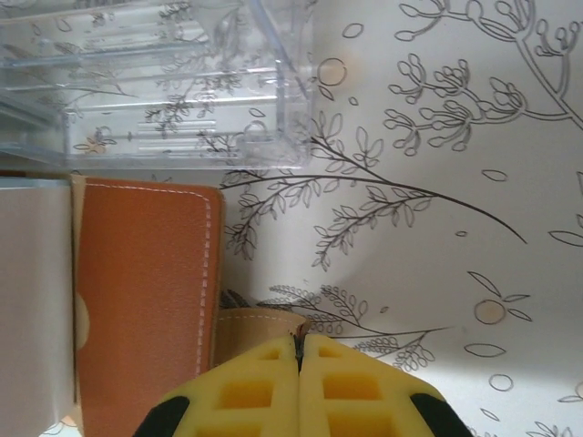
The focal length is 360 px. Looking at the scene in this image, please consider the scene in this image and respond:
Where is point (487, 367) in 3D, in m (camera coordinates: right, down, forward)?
(0.060, 0.047, 0.110)

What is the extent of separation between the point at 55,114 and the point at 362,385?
0.148m

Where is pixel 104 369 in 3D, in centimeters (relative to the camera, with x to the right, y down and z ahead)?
(-6.6, 5.3, 12.3)

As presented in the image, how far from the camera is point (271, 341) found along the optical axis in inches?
3.34

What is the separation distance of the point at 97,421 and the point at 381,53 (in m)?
0.160

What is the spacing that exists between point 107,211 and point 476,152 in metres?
0.117

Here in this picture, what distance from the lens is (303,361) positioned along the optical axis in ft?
0.244

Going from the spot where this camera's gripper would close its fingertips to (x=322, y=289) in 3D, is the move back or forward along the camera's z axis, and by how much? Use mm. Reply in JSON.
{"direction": "forward", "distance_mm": 28}

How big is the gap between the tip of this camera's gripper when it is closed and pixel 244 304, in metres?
0.040

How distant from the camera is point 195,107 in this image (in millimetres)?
126

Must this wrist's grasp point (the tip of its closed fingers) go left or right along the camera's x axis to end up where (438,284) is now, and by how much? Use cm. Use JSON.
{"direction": "right", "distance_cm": 4.4}

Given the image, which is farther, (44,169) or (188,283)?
(44,169)

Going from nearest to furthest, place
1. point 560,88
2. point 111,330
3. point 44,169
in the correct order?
1. point 560,88
2. point 111,330
3. point 44,169

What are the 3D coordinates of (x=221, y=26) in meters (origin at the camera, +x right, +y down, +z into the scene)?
(-0.025, -0.065, 0.120)

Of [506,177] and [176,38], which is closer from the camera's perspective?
[506,177]

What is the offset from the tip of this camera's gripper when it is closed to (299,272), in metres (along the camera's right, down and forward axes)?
(0.001, -0.017, 0.029)

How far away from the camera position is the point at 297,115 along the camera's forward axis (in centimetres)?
11.7

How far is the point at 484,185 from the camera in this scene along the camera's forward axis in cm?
10.5

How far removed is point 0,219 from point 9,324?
0.032m

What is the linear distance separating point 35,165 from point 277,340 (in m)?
0.130

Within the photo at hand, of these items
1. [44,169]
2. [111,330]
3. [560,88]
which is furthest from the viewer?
[44,169]

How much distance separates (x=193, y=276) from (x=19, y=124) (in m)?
0.108

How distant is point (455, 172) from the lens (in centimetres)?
10.7

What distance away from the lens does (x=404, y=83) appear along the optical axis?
108 millimetres

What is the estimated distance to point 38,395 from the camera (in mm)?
117

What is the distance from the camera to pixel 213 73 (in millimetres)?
123

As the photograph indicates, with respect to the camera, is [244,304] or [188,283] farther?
[244,304]
